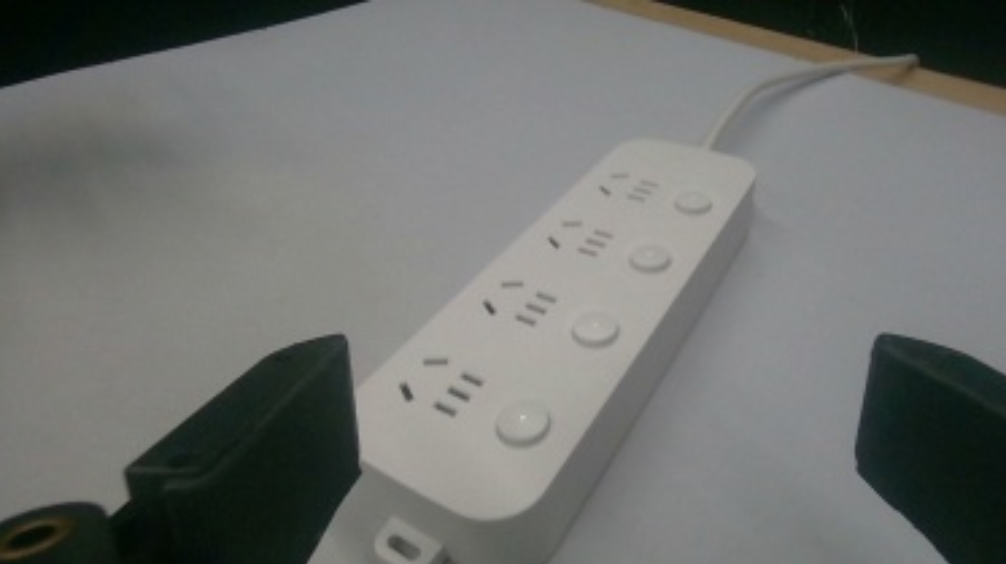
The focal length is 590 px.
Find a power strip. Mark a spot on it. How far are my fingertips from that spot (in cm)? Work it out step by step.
Where the fingertips would meet: at (590, 357), depth ≈ 11.2 cm
Power strip: at (503, 403), depth ≈ 16.6 cm
Forward = object depth - fingertip depth = 16.6 - 11.2 = 5.4 cm
Right of the fingertips ≈ -2.0 cm
Down from the fingertips ≈ 1.6 cm
Distance = √(forward² + right² + down²) = √(5.4² + (-2.0)² + 1.6²) = 6.0 cm
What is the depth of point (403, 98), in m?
0.408
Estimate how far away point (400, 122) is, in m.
0.379
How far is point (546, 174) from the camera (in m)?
0.322
